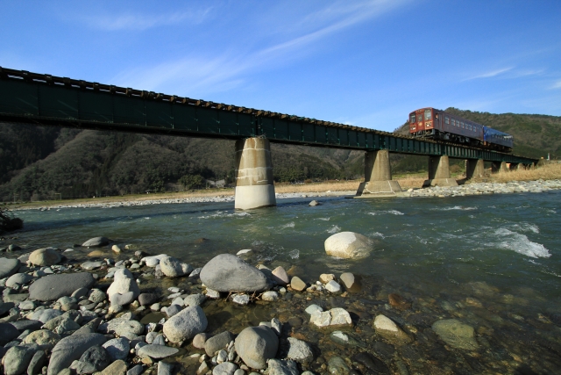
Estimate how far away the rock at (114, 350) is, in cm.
347.7
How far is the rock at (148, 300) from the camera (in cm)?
497.3
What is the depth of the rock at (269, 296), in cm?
501.8
